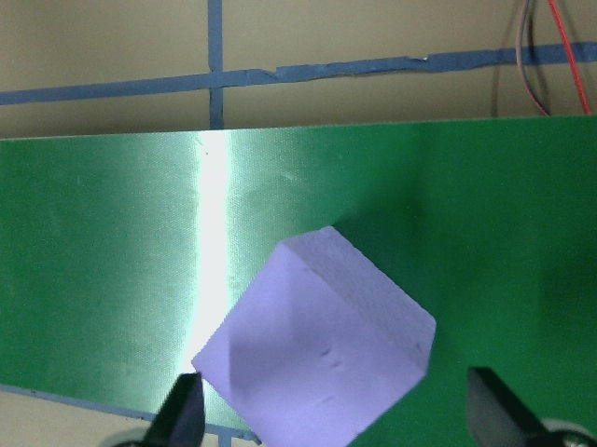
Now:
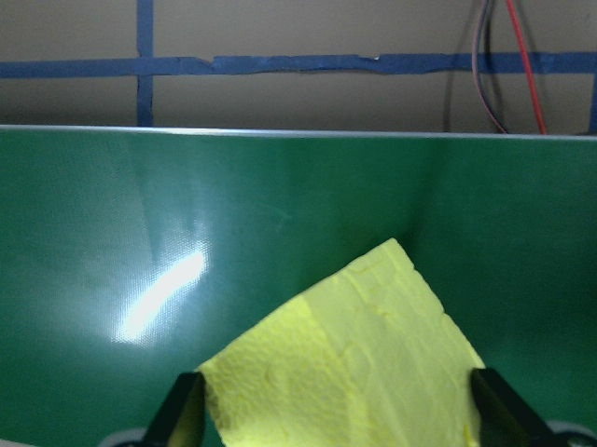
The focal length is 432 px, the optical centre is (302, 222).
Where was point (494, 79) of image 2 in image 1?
[539, 70]
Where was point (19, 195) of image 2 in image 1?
[121, 192]
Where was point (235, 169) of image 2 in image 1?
[304, 160]
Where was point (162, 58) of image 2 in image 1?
[231, 71]
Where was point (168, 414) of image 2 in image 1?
on the gripper
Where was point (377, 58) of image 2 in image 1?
[426, 58]
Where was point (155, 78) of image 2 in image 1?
[225, 90]
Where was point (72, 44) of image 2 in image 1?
[153, 64]
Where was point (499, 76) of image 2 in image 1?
[543, 67]
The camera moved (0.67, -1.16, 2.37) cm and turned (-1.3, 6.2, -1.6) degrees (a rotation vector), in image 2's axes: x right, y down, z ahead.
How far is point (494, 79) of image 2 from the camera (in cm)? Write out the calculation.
In image 1: (539, 70)
Lens distortion: small
With the camera's turn undone = (539, 70) rotated by (1.3, -6.2, 1.6) degrees = (487, 73)
Parallax in x = 487 - 494 = -7 px, too small to triangulate
Estimated depth: about 21.0 cm
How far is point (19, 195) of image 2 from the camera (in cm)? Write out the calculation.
In image 1: (121, 192)
Lens distortion: small
With the camera's turn undone = (121, 192) rotated by (1.3, -6.2, 1.6) degrees = (64, 174)
Parallax in x = 64 - 19 = 45 px
Pixels from centre = 64 - 302 = -238 px
Depth = (focal length * move right - pixels from centre * move ahead) / parallax = (432 * 0.67 - (-238) * 2.37) / 45 = (289.44 - (-564.06)) / 45 = 853.5 / 45 = 19.0 cm
